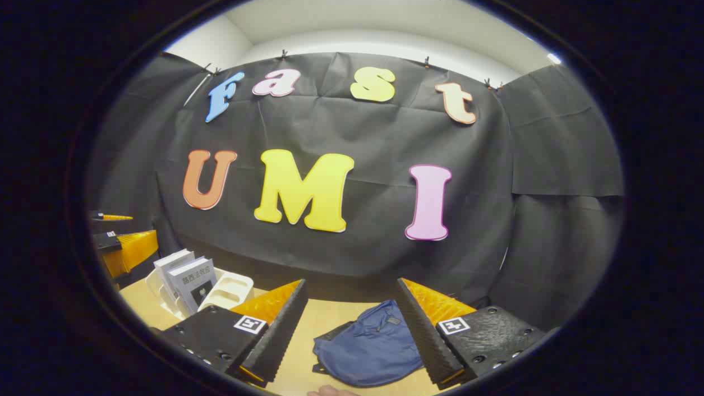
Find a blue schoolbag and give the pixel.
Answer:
[373, 346]

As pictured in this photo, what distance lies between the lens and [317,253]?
60.4 cm

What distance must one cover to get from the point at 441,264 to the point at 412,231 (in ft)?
0.726

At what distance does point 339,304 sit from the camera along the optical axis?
0.590 metres

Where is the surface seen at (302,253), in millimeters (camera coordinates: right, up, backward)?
(-179, -227, -603)

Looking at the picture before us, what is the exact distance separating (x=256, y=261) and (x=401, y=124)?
840mm

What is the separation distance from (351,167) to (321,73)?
55.8cm

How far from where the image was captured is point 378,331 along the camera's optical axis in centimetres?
40.1

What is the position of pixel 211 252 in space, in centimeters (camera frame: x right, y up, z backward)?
(-57.9, -24.7, -54.3)

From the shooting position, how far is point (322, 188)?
62.2 cm

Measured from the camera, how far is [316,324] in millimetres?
451

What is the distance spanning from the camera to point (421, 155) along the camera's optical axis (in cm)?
63.2

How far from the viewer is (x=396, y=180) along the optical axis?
62.4cm

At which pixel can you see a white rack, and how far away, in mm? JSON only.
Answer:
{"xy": [229, 290], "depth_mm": 354}

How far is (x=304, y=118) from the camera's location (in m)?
0.638

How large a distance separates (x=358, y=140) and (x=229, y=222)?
61.7 centimetres
